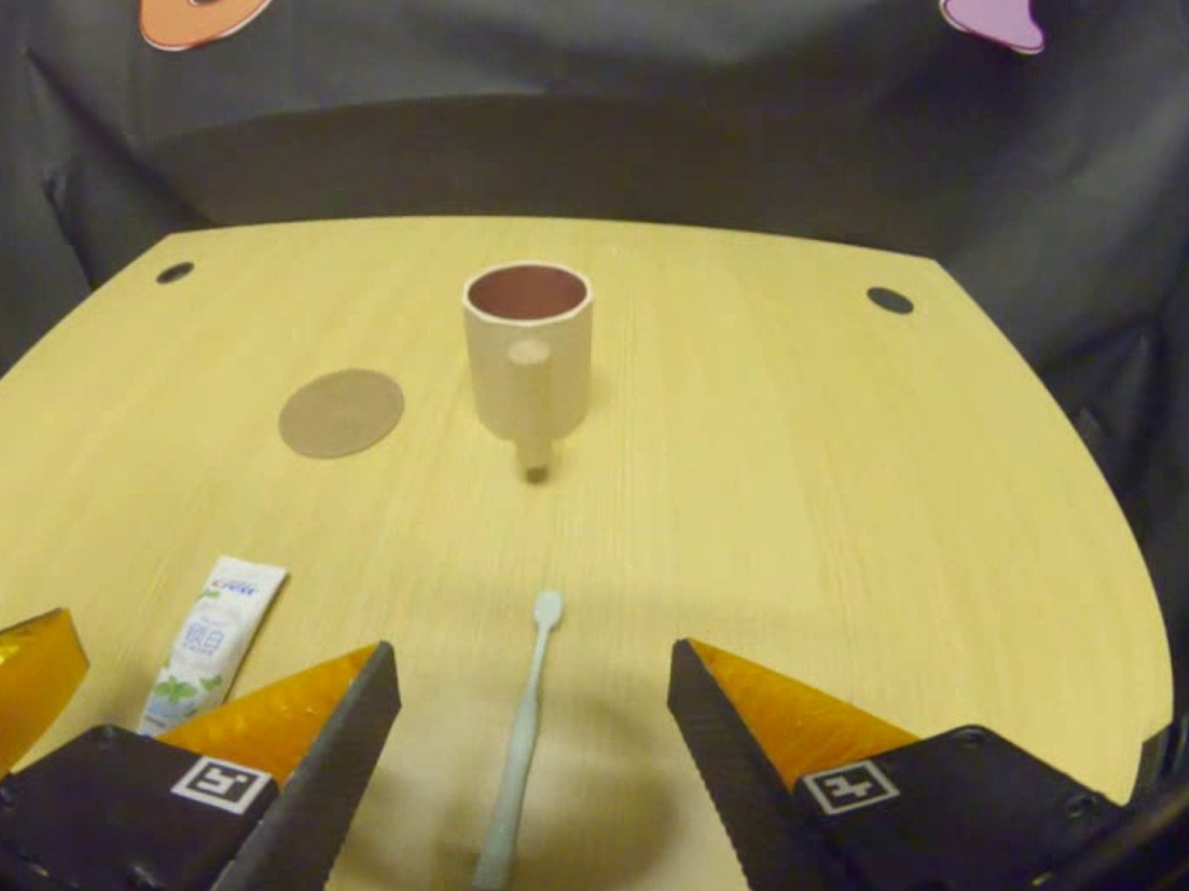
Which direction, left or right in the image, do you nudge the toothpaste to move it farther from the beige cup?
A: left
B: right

A

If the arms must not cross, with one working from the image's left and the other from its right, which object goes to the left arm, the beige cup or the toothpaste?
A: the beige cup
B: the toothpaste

B

